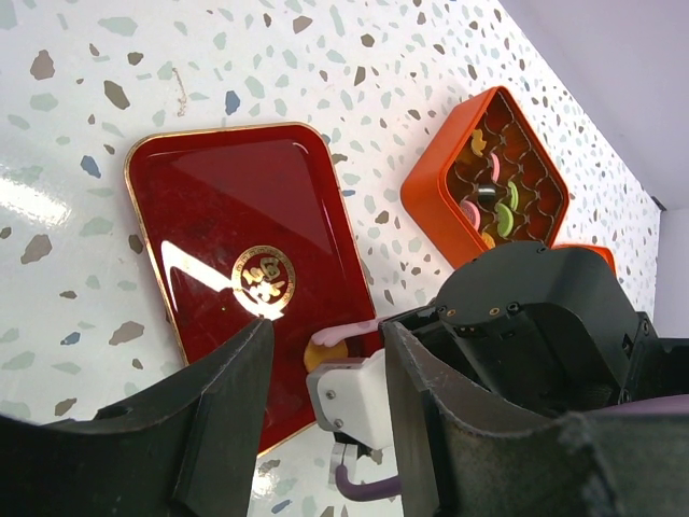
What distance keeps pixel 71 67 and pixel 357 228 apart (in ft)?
0.825

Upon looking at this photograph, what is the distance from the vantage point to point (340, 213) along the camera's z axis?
1.225ft

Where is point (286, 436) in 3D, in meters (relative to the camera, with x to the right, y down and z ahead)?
(-0.050, 0.136, 0.325)

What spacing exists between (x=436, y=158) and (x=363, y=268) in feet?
0.453

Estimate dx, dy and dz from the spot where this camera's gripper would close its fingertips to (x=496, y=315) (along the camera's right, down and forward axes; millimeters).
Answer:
(66, -3, 17)

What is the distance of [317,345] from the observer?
1.143 feet

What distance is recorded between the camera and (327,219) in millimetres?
381

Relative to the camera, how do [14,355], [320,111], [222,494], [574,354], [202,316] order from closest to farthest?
[222,494] → [574,354] → [14,355] → [202,316] → [320,111]

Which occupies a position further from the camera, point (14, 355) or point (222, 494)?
point (14, 355)

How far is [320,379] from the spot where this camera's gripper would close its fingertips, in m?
0.119

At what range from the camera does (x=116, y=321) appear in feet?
0.909

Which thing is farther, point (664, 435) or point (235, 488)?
point (235, 488)

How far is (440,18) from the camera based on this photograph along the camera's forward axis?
0.515 meters

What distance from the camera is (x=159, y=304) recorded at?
29.4 cm

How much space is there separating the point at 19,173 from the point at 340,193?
22.6 cm

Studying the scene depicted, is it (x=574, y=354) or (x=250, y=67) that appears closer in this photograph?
(x=574, y=354)

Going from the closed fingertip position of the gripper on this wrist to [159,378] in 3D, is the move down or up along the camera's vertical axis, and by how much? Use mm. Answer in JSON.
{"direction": "down", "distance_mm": 56}

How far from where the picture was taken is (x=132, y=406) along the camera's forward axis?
0.075m

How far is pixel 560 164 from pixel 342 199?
1.463 ft

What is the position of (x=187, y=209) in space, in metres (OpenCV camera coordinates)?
(-0.121, -0.039, 0.310)

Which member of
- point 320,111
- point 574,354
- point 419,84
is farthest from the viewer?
point 419,84

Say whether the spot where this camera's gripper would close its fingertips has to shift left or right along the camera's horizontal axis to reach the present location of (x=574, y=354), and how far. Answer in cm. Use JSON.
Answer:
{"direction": "right", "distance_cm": 9.4}

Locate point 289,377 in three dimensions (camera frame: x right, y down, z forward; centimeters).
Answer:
(-5.1, 9.4, 34.3)

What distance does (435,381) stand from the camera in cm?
9.0

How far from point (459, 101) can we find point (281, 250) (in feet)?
1.038

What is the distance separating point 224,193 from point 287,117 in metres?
0.096

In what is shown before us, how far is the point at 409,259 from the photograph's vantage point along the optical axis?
0.440 m
